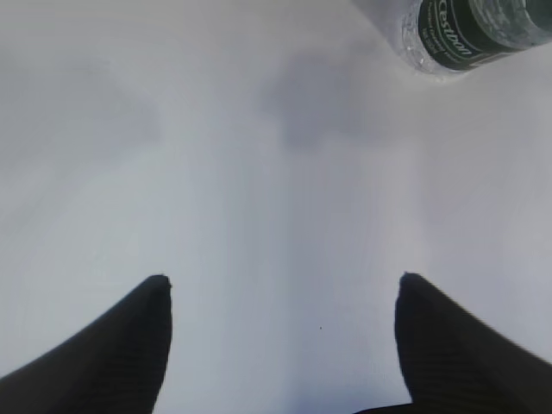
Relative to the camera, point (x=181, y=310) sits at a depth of 10.8in.
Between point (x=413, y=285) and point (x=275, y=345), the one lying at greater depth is point (x=275, y=345).
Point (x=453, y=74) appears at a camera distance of 11.0in.
